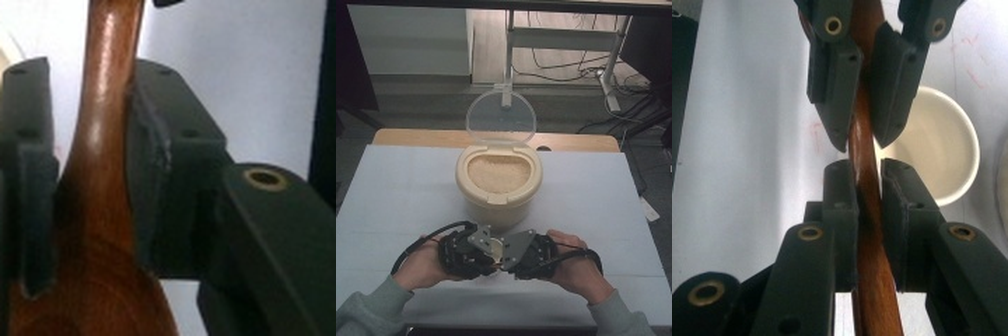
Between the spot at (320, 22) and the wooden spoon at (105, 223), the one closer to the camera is the wooden spoon at (105, 223).
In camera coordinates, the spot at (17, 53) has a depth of 4.7 in.
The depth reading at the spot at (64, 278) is 3.4 in.
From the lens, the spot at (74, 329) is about 3.4 in away.
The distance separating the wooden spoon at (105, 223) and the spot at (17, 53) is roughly 2.1 in.
